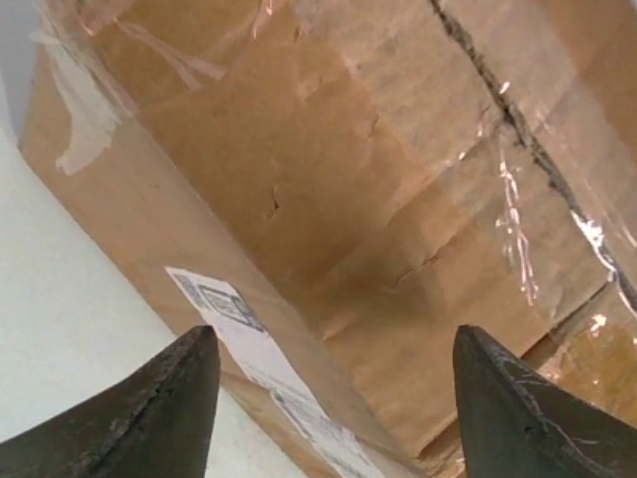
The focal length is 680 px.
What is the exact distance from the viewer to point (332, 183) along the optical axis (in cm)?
15.3

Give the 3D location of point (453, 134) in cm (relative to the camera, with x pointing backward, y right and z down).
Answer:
(-16.0, 3.2, -2.4)

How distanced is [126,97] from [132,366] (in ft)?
0.726

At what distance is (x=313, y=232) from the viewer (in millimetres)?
153

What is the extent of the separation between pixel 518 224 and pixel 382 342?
0.148ft

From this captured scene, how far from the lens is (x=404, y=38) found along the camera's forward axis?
155 mm

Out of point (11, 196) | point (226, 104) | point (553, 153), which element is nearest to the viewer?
point (226, 104)

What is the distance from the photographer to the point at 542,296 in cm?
16.9

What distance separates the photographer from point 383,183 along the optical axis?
0.512 feet

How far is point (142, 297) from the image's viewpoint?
339 millimetres

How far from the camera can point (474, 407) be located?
0.115m

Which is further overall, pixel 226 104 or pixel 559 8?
pixel 559 8

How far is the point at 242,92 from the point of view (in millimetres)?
147

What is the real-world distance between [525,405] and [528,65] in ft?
0.329

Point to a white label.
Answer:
(280,364)

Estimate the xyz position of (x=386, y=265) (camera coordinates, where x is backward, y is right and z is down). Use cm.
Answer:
(-15.7, 1.6, 0.6)

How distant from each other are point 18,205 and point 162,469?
0.852 feet

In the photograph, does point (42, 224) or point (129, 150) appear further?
point (42, 224)
